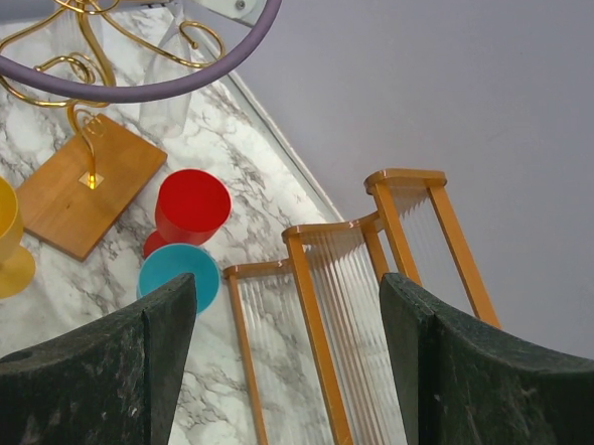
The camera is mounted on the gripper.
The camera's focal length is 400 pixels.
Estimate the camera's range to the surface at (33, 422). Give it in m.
0.058
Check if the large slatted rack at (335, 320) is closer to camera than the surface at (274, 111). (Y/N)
Y
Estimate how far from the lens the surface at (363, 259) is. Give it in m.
0.658
